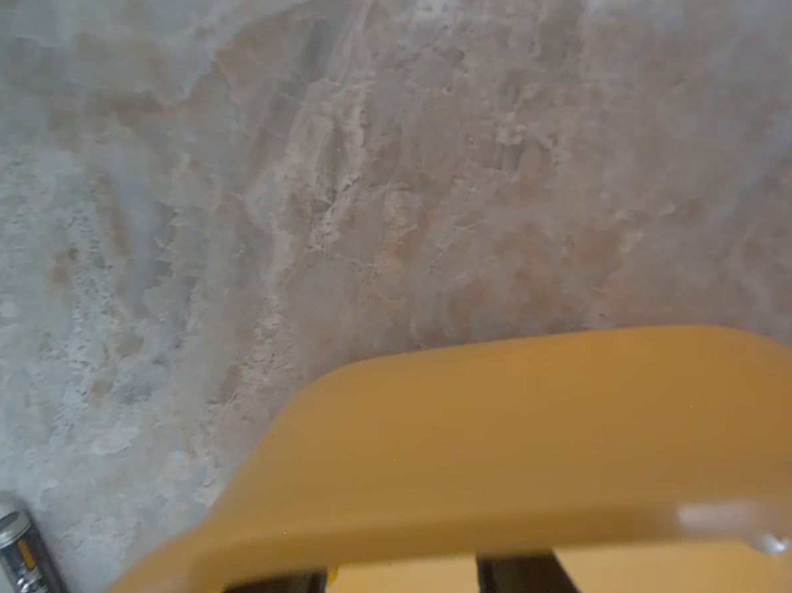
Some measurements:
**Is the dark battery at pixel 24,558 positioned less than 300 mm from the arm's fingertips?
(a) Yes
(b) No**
a

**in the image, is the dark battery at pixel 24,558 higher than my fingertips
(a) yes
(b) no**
b

